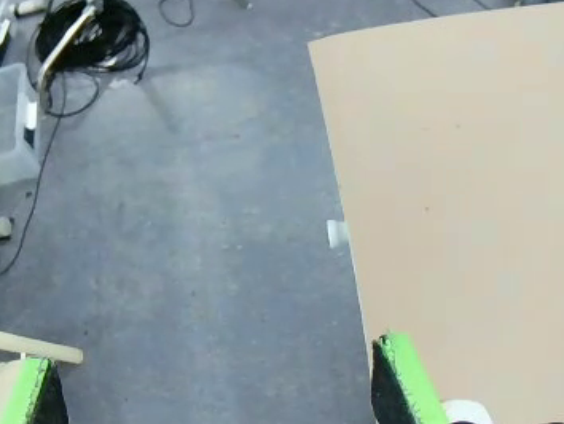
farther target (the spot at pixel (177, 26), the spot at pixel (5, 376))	spot at pixel (177, 26)
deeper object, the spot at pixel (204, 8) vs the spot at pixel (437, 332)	spot at pixel (204, 8)
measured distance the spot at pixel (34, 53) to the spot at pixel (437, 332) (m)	1.8
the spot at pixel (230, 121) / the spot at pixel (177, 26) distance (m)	0.5
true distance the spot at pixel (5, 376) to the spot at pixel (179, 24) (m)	1.2
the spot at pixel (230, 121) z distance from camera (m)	1.7
